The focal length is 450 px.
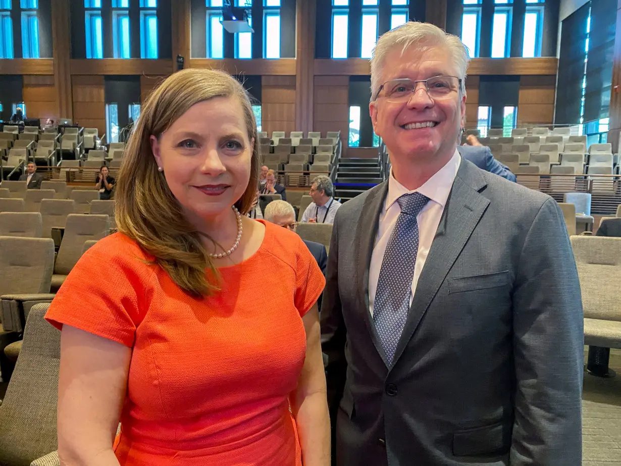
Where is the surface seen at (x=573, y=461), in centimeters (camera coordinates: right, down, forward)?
(55, 48, 94)

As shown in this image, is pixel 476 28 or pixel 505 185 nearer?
pixel 505 185

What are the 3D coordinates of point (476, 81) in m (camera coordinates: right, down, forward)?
(4.96, -4.53, 13.27)

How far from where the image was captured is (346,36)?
13.7 meters

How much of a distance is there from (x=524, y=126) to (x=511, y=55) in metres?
2.16

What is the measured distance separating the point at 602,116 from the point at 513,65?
11.1 feet

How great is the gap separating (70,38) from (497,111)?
13695 mm

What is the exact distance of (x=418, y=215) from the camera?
44.4 inches

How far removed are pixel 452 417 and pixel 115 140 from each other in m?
16.1

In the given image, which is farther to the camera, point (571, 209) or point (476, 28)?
point (476, 28)

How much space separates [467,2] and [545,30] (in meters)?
2.42

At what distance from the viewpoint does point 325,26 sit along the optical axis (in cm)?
1359

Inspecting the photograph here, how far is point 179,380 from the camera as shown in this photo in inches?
32.7

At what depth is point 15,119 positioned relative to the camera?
13.0m

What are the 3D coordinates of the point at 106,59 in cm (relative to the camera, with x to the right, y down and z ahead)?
(-650, -553, 1417)

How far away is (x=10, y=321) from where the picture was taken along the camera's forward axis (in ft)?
7.97

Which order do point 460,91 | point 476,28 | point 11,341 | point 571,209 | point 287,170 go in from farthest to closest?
point 476,28, point 287,170, point 571,209, point 11,341, point 460,91

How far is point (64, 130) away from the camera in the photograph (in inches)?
478

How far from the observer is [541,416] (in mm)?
937

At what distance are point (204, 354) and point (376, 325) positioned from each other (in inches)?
17.1

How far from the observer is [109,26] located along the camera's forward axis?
14.3 meters

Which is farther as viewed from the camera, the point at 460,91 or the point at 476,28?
the point at 476,28

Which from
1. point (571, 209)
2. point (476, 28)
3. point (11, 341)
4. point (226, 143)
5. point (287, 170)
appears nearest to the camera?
point (226, 143)
